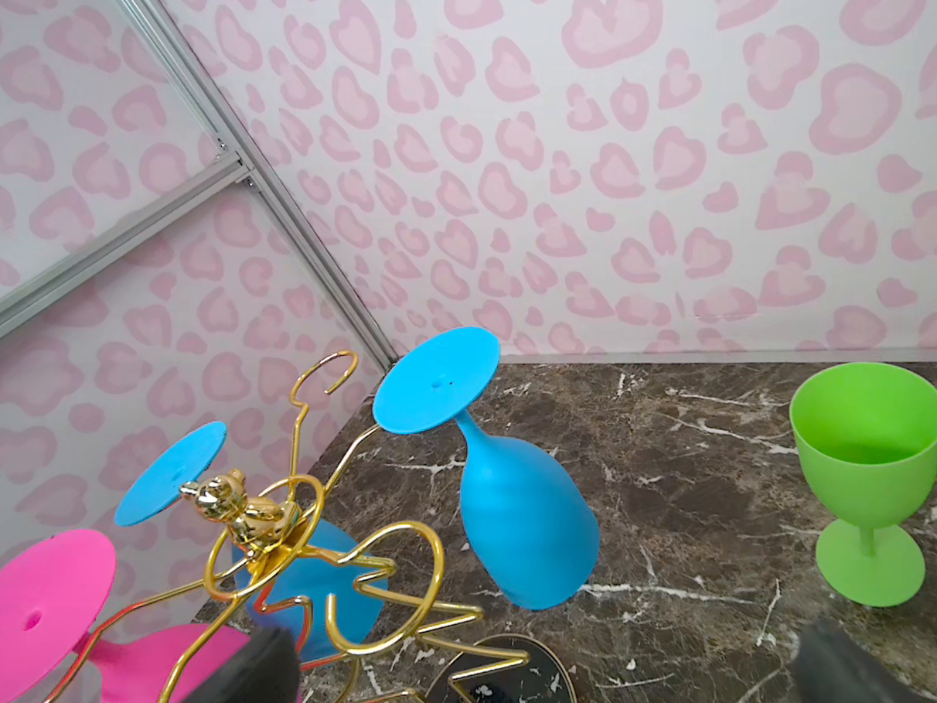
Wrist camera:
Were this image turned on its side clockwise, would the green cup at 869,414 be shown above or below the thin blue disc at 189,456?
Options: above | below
below
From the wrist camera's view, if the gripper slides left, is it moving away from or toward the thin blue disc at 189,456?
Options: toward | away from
toward
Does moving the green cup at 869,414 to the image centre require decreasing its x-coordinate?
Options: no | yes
yes
